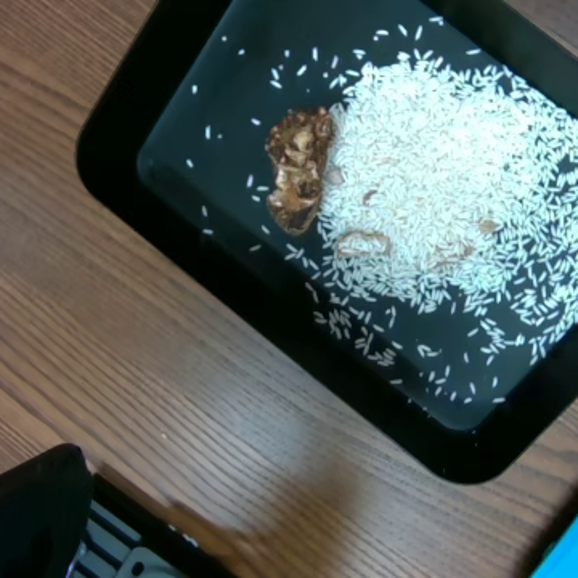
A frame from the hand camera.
the black tray at pixel (469,440) ahead of fingertips along the gripper's pointing direction = 0.15 m.
required lateral move for the black tray at pixel (469,440) = Right.
